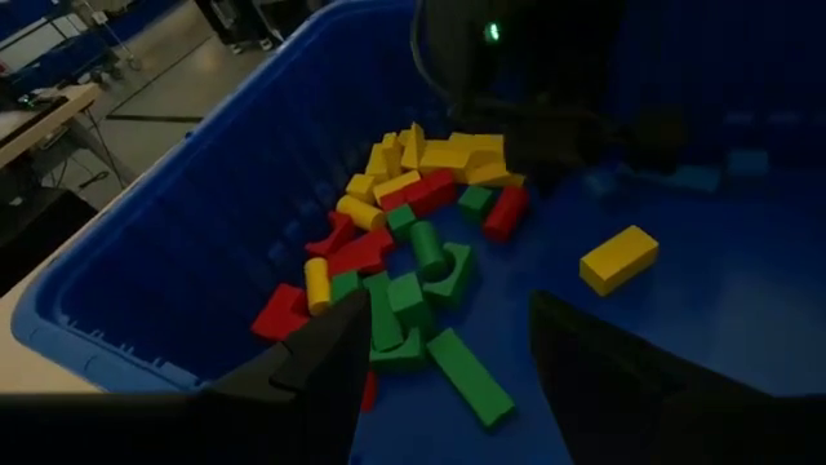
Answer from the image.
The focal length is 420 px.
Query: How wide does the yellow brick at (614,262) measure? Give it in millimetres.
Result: around 38 millimetres
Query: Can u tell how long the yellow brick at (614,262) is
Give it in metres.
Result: around 0.070 metres
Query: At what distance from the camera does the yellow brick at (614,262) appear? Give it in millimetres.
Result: around 374 millimetres
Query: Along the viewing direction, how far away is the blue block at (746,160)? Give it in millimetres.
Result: around 392 millimetres
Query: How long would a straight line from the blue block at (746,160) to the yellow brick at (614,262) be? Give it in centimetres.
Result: around 16.6 centimetres
